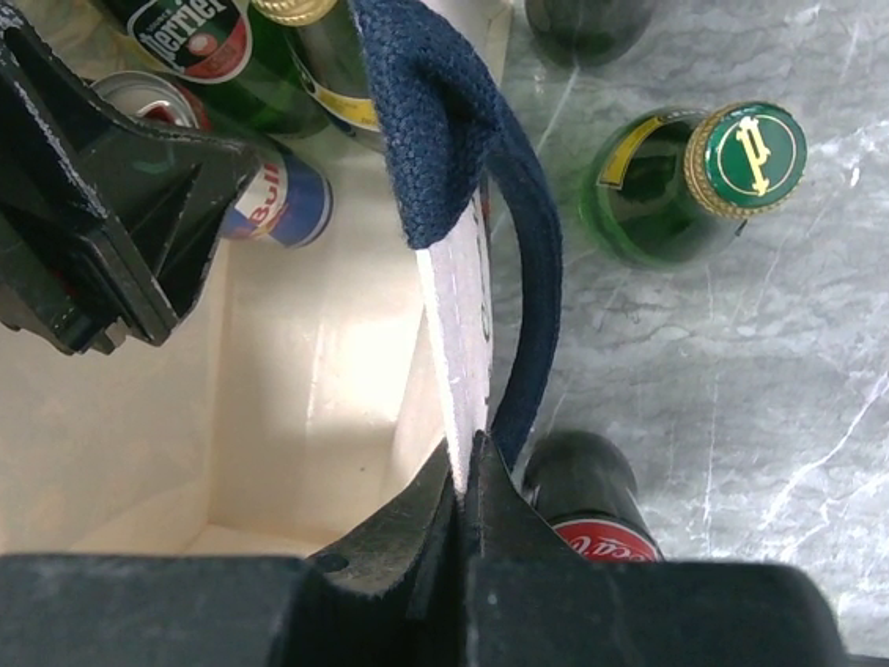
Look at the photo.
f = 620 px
Relative to the jaws, the side-to-side position of the Perrier bottle @ 228,54 is 9 centimetres left.
In this image, the dark red-capped bottle @ 581,486 sits on the gripper's right.
Distance from the claw tips to the green bottle @ 678,180 is estimated at 10 centimetres.
The approach depth from the fingertips to the dark red-capped bottle @ 581,486 is about 6 centimetres.
The navy strap @ 449,125 sits 8 centimetres from the gripper's fingertips.
Measured along the approach axis, the fingertips are short of the Perrier bottle @ 228,54 by 16 centimetres.
